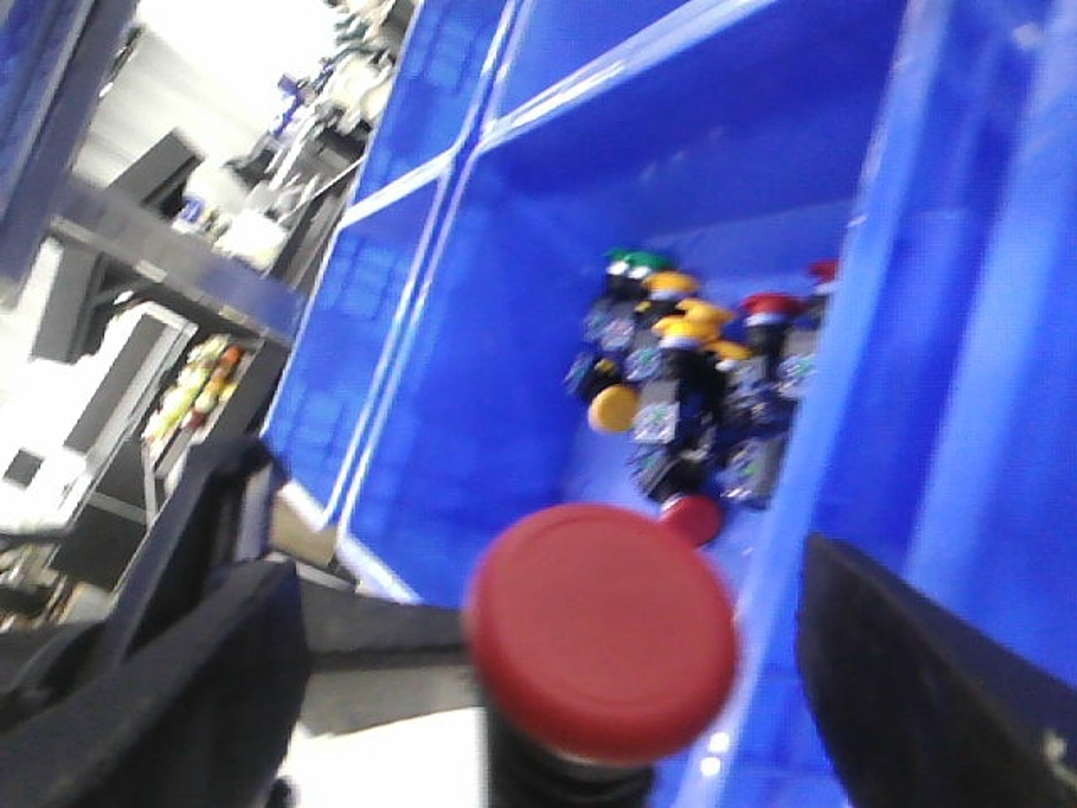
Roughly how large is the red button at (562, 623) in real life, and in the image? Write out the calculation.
Real size ≈ 3.4 cm
Endpoints: (469, 600), (733, 666)
Apparent size = sqrt((733 - 469)^2 + (666 - 600)^2) = 272 px
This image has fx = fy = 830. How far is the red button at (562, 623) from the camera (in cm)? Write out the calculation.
Depth = focal length * real size / apparent size = 830 * 3.4 / 272 = 10.4 cm
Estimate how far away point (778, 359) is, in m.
0.466
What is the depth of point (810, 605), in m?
0.111
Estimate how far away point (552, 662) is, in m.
0.101
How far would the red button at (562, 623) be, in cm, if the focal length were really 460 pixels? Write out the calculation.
Depth = focal length * real size / apparent size = 460 * 3.4 / 272 = 5.8 cm
